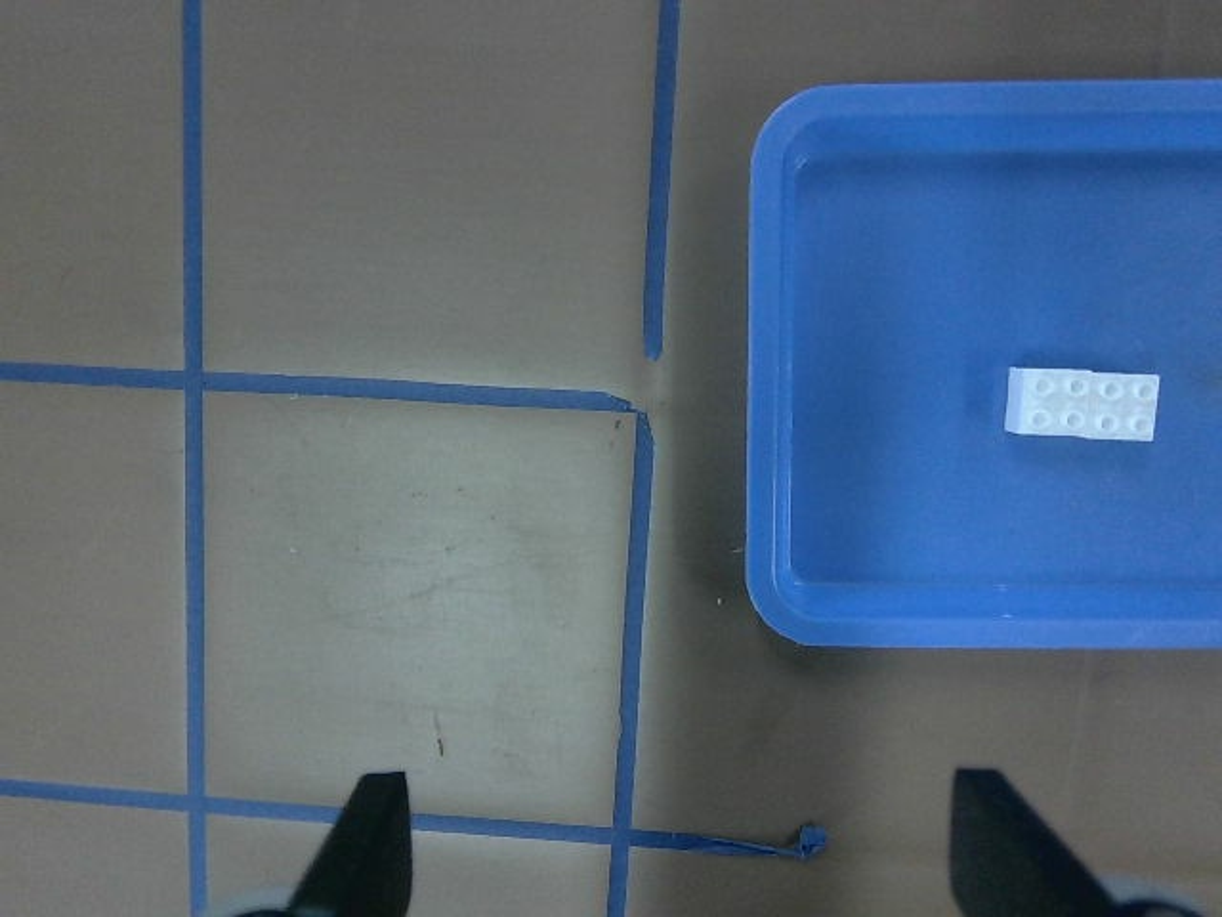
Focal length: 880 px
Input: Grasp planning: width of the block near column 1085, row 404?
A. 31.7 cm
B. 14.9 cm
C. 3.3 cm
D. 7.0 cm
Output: C
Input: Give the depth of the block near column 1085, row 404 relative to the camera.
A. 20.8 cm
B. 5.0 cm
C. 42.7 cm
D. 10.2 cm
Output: C
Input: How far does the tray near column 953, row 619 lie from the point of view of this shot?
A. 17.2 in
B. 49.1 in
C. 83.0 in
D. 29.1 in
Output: A
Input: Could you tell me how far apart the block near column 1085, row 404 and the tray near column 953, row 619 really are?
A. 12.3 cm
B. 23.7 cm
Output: A
